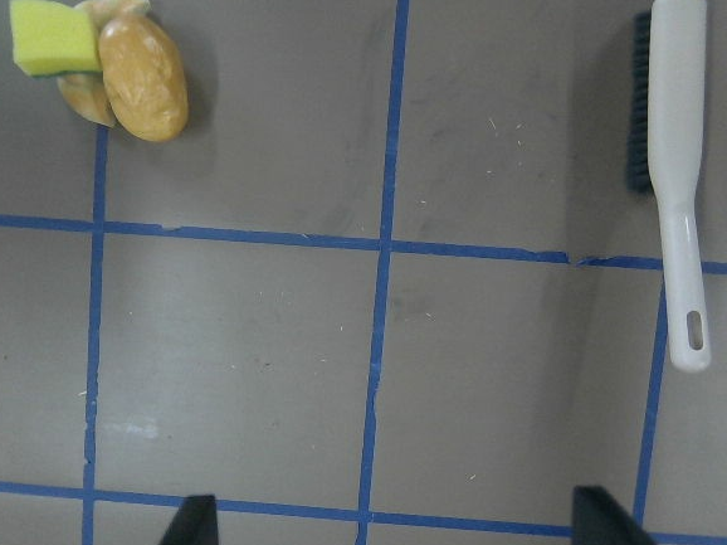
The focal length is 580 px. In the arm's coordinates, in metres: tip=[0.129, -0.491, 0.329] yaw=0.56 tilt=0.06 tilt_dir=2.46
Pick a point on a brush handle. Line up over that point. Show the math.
Brush handle: at (678, 11)
Going straight down, the gripper lands at: (373, 343)
Offset right in the image: about 0.227 m
Offset up in the image: about 0.246 m
Image right, in the arm's axes = (cos(yaw), sin(yaw)) = (cos(0.56), sin(0.56)) = (0.847, 0.531)
Image up, in the arm's axes = (-sin(yaw), cos(yaw)) = (-0.531, 0.847)
Move = offset right * image right + offset up * image up = 0.227 * (0.847, 0.531) + 0.246 * (-0.531, 0.847) = (0.062, 0.329) m
New position = tip + move = (0.129, -0.491) + (0.062, 0.329) = (0.191, -0.162) m
Length of the move = sqrt(0.062^2 + 0.329^2) = 0.335 m
Lined up before moving (within 0.02 m)? 0.335 >= 0.02, so no
